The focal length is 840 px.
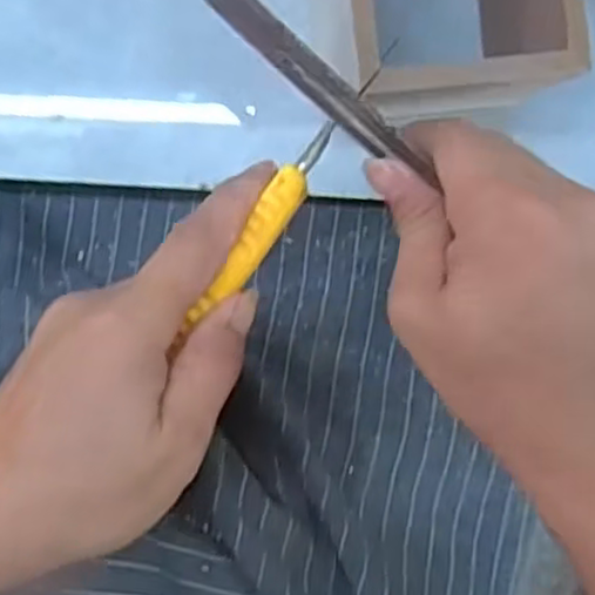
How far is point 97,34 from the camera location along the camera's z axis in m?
0.364

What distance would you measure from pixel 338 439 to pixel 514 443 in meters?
0.116

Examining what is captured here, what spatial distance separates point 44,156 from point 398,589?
23.8 centimetres

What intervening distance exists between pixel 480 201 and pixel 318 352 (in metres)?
0.151

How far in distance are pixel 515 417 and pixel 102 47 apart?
0.780 ft

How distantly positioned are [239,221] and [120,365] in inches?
2.72

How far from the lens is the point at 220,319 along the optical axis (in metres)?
0.299

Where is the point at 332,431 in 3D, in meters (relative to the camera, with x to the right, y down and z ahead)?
(0.015, 0.059, 0.370)

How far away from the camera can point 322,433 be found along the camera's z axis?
0.369 metres

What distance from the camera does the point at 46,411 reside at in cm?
26.7

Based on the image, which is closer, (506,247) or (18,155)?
(506,247)

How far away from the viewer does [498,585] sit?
37.6 centimetres

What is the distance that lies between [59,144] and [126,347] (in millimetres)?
141

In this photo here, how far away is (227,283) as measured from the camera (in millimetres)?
302

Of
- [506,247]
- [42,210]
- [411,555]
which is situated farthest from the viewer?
[42,210]

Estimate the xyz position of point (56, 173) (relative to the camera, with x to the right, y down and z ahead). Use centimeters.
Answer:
(-10.5, -5.4, 36.4)

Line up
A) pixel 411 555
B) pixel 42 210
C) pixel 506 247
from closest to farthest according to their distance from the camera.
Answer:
pixel 506 247 < pixel 411 555 < pixel 42 210

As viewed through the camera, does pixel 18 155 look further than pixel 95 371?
Yes

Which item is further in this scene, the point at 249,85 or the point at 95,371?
the point at 249,85

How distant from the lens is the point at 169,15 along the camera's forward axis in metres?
0.366

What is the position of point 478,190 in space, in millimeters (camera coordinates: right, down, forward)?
(55, -33, 254)

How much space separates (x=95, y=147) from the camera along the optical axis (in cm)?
36.8

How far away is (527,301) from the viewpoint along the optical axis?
0.819ft
